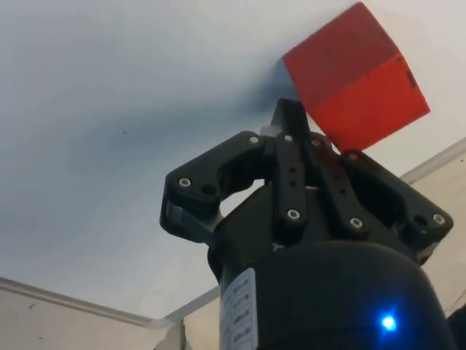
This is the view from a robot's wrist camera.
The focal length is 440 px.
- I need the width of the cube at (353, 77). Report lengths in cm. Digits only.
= 5.1
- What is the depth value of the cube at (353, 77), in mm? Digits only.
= 193
